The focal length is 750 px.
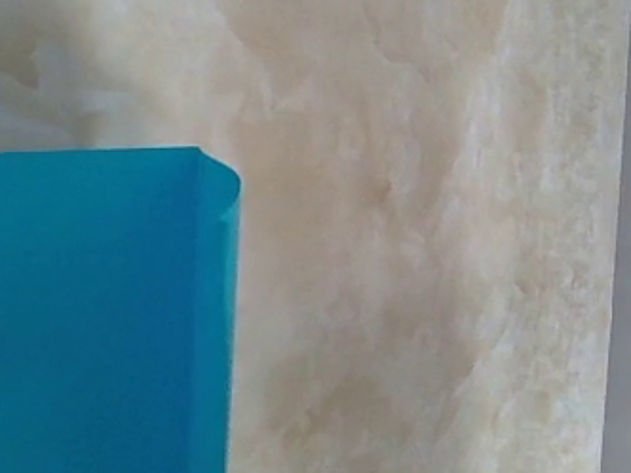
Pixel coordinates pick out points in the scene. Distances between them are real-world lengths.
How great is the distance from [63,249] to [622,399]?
0.61m

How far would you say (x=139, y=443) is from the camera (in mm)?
162

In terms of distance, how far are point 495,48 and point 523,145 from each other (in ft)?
0.21

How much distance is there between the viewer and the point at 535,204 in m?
0.42

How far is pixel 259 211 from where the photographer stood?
0.21m

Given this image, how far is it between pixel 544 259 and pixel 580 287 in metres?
0.09

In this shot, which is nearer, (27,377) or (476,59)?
(27,377)

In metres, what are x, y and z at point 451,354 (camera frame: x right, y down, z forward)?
(0.057, 0.051, 0.330)

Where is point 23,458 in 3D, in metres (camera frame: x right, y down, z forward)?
(-0.057, 0.043, 0.139)

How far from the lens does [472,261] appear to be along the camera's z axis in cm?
34.6

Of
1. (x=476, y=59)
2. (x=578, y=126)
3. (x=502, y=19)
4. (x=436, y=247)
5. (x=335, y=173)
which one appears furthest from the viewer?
(x=578, y=126)

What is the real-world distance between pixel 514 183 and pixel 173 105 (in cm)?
24.8

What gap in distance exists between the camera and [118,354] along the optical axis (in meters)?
0.16

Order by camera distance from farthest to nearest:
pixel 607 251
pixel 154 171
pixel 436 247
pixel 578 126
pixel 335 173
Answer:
pixel 607 251, pixel 578 126, pixel 436 247, pixel 335 173, pixel 154 171

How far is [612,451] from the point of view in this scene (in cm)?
65.5

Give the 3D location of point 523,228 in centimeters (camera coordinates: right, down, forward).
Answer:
(10.6, -0.4, 40.4)

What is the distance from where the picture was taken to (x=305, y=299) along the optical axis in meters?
0.23

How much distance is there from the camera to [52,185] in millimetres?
141

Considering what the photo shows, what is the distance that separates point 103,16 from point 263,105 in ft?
0.20

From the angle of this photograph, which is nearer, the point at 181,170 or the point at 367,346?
the point at 181,170

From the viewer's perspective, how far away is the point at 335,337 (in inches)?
9.66
